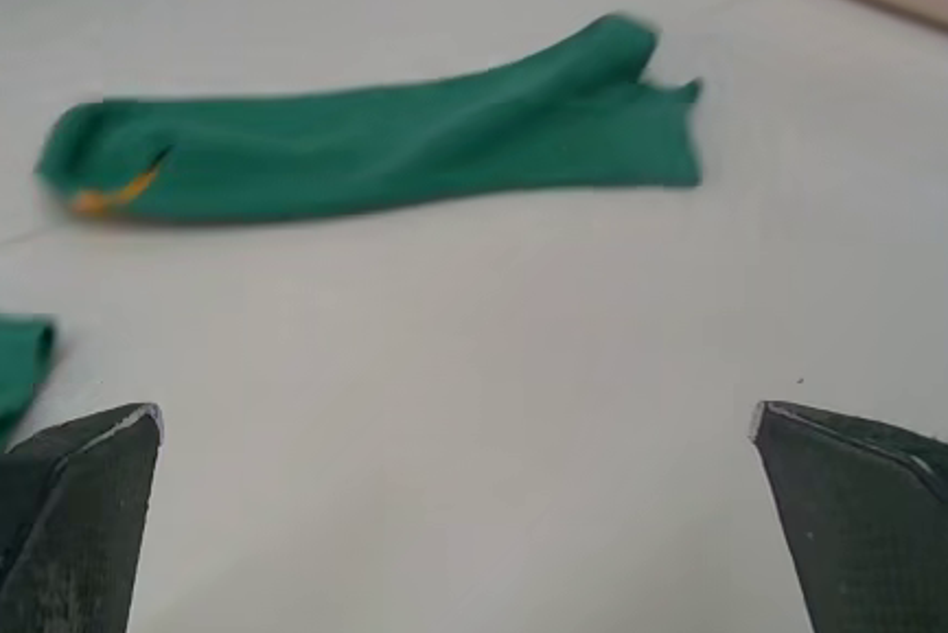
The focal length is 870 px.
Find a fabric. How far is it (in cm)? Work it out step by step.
Pixel: (565, 117)
Opposite edges: (45, 151), (695, 98)
Size in pixels = sqrt((695 - 45)^2 + (151 - 98)^2) = 652 px
True size: about 21.5 cm
Distance = focal length * true size / size in pixels = 870 * 21.5 / 652 = 28.7 cm
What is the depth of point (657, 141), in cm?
28.1
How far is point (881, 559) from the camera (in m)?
0.076
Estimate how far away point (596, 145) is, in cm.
28.2
